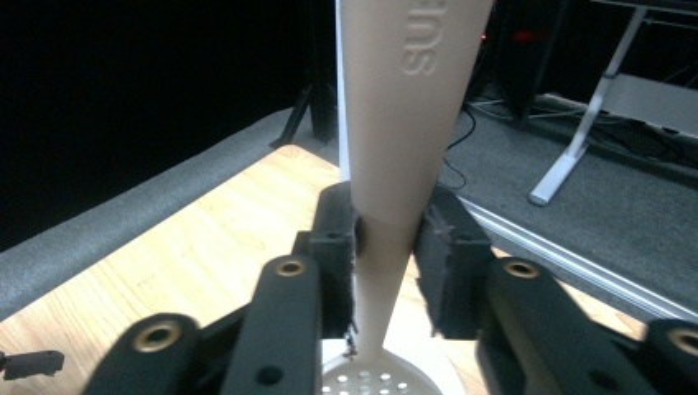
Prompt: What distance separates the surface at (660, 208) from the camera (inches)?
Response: 51.7 in

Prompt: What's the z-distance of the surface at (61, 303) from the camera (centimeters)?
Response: 43.9 cm

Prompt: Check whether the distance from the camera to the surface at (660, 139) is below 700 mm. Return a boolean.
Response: false

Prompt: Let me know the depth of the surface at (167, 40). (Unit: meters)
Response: 1.203 m

